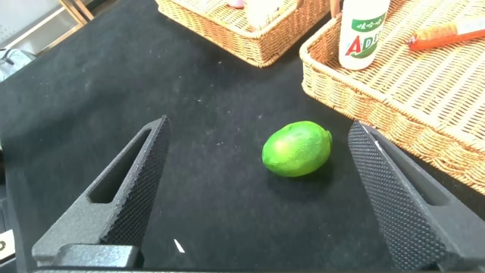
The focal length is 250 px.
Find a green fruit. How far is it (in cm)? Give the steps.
Position in the image: (297, 146)
Edges: (263, 149), (330, 149)
Size in the image = 330 - 263 = 67 px
Physical size ≈ 7.6 cm
Distance from the camera = focal length · physical size / size in the image = 250 · 7.6 / 67 = 28.4 cm
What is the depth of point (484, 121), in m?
0.28
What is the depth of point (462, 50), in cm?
34.1
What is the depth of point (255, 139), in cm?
36.0
